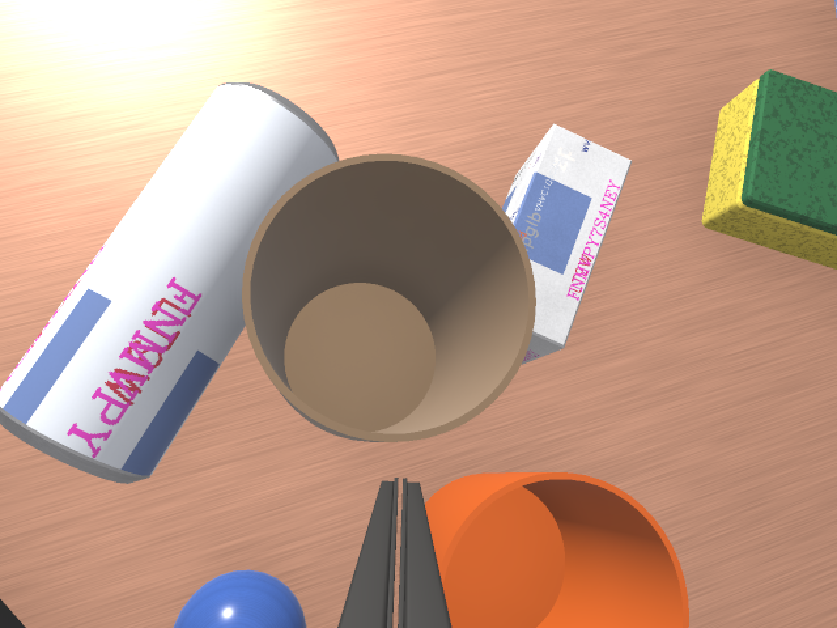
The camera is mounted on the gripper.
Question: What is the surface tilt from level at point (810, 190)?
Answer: 0 deg

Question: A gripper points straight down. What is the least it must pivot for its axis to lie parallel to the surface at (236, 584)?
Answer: 23 deg

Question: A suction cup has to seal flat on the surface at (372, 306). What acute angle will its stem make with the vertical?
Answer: 0 deg

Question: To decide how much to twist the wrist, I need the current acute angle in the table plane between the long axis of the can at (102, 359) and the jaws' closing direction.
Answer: 63 deg

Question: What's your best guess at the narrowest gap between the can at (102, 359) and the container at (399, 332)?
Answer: 0.8 cm

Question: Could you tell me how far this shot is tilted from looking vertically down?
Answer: 14 deg

